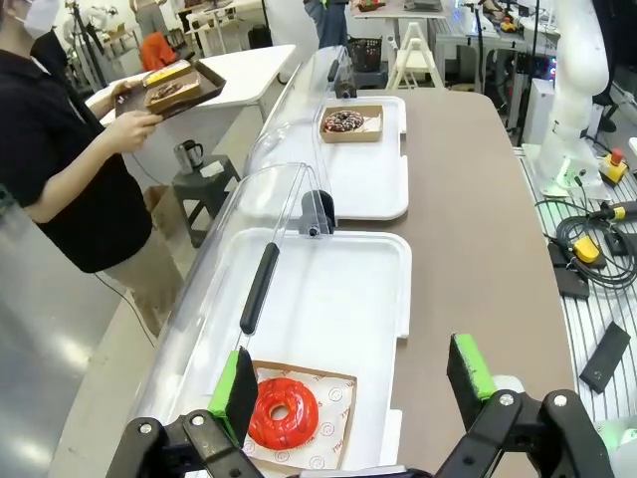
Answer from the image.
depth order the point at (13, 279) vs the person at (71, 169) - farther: The point at (13, 279)
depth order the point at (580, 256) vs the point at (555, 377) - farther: The point at (580, 256)
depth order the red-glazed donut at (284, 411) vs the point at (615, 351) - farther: The point at (615, 351)
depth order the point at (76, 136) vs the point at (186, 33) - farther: The point at (186, 33)
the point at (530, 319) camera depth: 0.46 metres
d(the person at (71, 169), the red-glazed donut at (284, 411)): 0.56 metres
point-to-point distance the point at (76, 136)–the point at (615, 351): 1.15 metres
